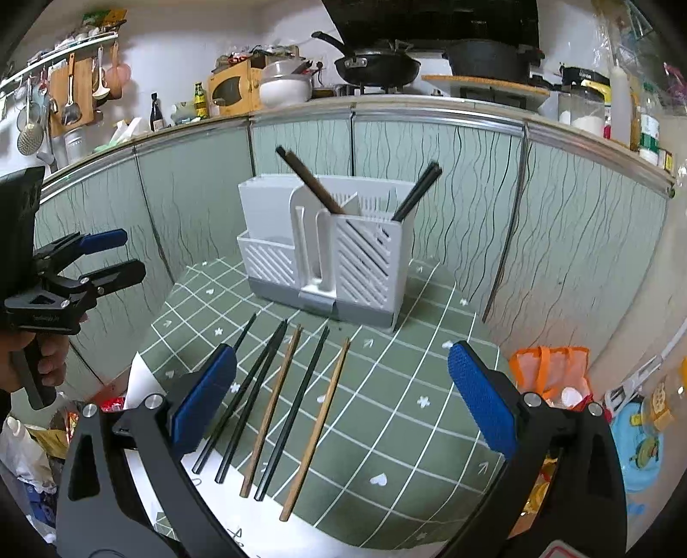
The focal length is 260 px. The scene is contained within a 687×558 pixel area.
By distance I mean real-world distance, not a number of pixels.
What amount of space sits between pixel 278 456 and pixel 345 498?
7.8 cm

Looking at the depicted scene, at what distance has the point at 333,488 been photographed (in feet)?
0.60

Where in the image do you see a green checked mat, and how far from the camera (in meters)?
[408, 412], 0.248 meters

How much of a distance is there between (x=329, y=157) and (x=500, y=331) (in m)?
0.71

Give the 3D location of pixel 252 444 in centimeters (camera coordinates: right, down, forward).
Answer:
(-9.1, 17.5, 22.2)

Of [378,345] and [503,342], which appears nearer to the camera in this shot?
[378,345]

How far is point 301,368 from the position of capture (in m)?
0.30

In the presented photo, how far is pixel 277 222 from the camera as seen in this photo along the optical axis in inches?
13.70

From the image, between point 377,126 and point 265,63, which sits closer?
point 377,126

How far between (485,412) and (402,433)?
0.20 metres

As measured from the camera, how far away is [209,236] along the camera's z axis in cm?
87.3

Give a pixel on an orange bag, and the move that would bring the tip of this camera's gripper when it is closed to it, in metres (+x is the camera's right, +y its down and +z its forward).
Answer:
[550,374], offset (0.504, 0.203, 0.324)

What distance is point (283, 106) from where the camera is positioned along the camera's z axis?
72.9 cm

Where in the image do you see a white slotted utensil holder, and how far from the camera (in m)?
[331,253], 0.321 m

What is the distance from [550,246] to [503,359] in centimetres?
37.1

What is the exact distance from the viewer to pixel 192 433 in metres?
0.06

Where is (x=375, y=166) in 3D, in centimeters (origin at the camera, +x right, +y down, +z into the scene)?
(9.3, -29.1, 66.4)

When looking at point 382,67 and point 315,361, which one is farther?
point 382,67

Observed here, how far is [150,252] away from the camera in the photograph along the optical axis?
687mm

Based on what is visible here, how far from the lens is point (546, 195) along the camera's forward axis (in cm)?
42.8
